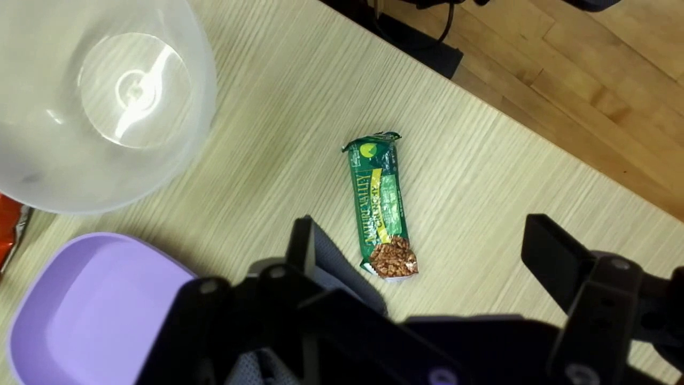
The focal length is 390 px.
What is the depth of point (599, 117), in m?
1.040
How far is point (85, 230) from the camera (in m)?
0.378
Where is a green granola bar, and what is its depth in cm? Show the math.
Pixel: (380, 198)
Opposite edges: (371, 135), (388, 280)
Apparent span = sqrt((388 - 371)^2 + (280 - 135)^2) = 146 px
Physical span ≈ 13.1 cm
Depth = focal length * physical span / apparent span = 390 * 13.1 / 146 = 35.0 cm
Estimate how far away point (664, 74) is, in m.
1.024
